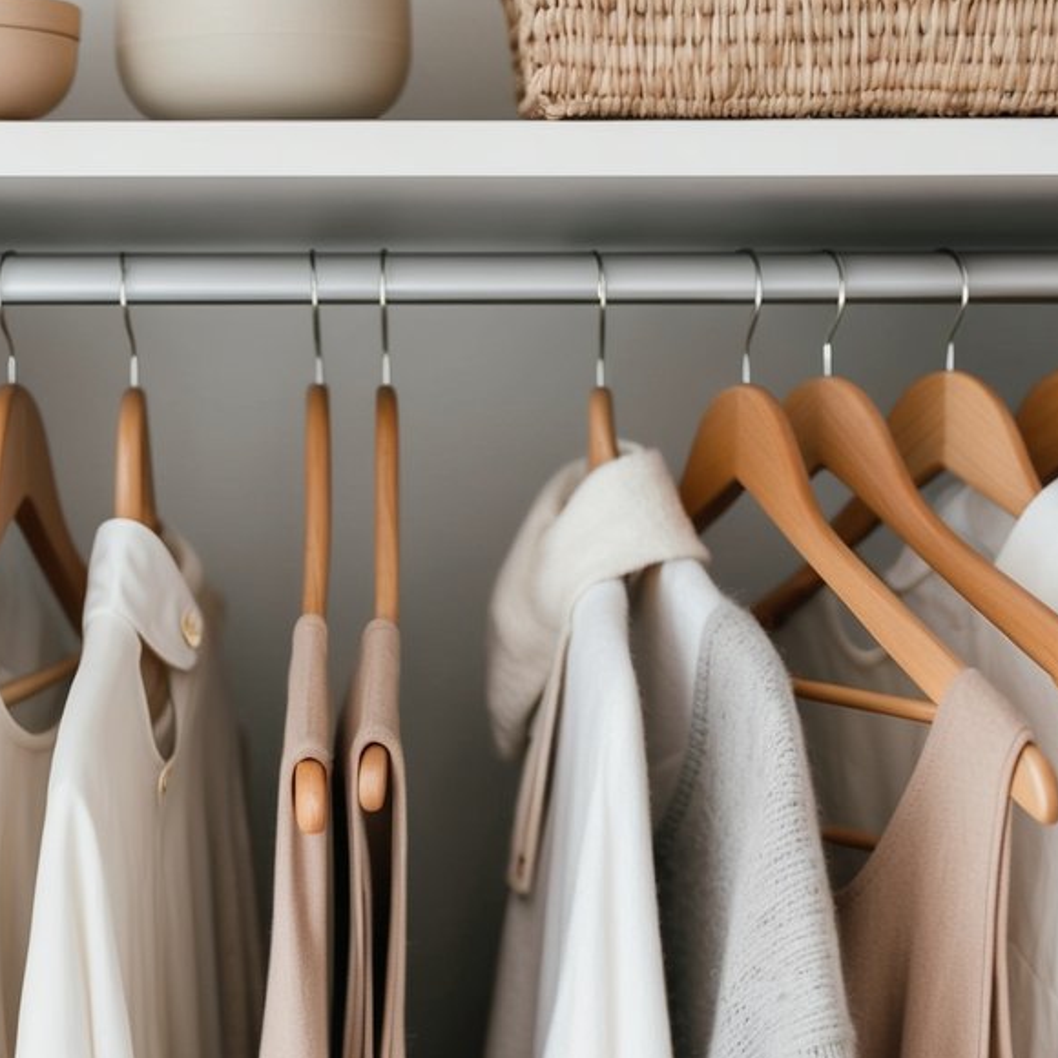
What's the depth of the wooden hanger at pixel [316, 564] in this frame? Use a full sentence.
Along the camera's viewing axis, the wooden hanger at pixel [316, 564] is 1118 mm out.
distance the hanger hook at pixel [601, 318] and the wooden hanger at pixel [316, 564]
Use a full sentence.
In the real scene, the hanger hook at pixel [601, 318] and the wooden hanger at pixel [316, 564] are separated by 181 mm, point to point.
